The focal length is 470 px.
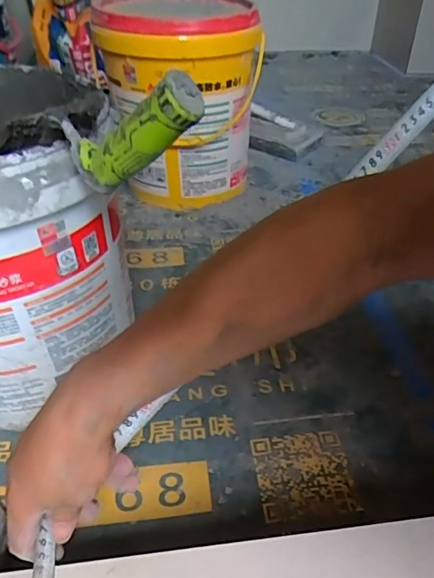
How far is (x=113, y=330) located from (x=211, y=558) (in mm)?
326

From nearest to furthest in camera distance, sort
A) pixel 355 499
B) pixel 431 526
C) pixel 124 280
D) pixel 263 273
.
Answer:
pixel 263 273
pixel 431 526
pixel 355 499
pixel 124 280

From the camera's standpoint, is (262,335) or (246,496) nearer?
(262,335)

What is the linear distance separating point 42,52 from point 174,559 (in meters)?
1.626

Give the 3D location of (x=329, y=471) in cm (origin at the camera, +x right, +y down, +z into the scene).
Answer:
(13.6, 22.0, 53.8)

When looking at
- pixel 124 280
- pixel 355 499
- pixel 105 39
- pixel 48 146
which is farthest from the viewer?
pixel 105 39

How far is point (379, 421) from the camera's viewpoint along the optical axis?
23.48 inches

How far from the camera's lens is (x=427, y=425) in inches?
23.09

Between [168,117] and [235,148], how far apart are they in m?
0.726

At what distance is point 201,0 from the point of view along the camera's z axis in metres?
1.027

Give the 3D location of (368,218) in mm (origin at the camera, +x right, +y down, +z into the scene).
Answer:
(96, -43, 301)

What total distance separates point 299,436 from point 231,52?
67.9cm

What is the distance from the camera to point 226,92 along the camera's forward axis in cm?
94.7

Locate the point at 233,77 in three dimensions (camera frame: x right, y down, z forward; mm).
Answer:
(32, -383, 935)

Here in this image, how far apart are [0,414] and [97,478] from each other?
310 millimetres

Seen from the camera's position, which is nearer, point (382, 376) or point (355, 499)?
point (355, 499)

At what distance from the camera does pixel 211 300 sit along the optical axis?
30.8 cm

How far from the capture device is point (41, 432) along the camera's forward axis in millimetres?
319

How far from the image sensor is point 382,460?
1.803 feet

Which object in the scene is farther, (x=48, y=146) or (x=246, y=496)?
(x=246, y=496)

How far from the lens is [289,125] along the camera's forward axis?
1.301 metres

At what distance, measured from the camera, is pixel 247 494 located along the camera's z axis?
0.517 metres

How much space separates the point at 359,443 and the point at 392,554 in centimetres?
23.8
